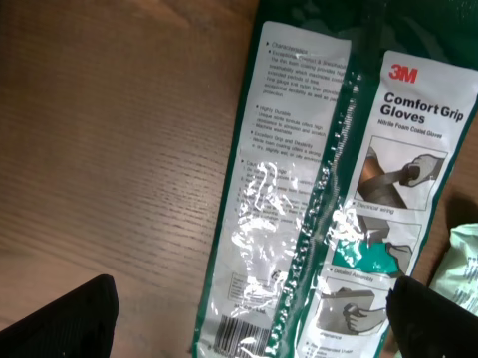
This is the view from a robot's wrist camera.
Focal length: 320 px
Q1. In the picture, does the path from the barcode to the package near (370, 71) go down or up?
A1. Up

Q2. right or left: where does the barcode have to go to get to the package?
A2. Right

